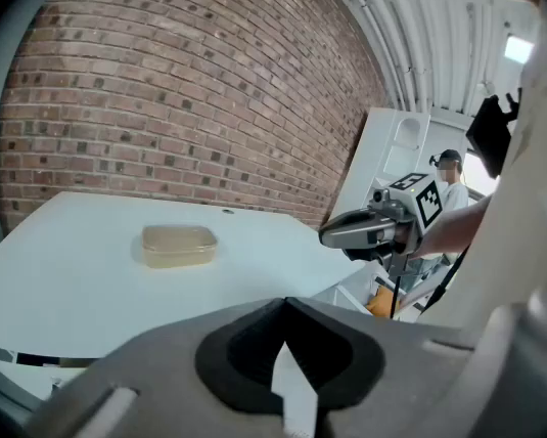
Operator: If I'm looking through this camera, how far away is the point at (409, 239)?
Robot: about 0.169m
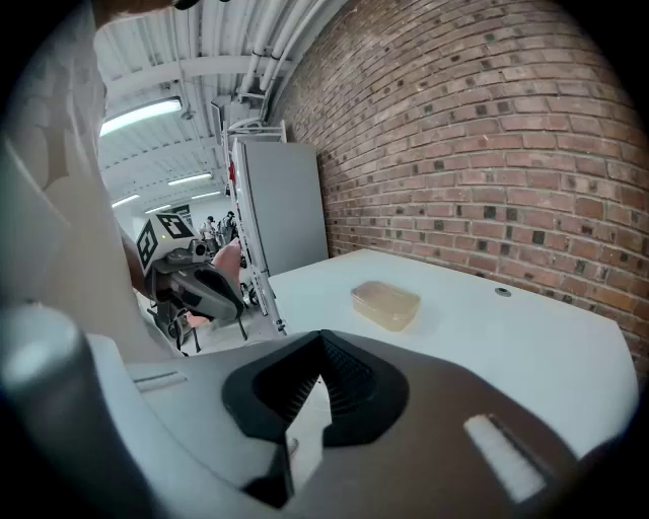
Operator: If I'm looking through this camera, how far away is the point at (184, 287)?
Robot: about 0.149m
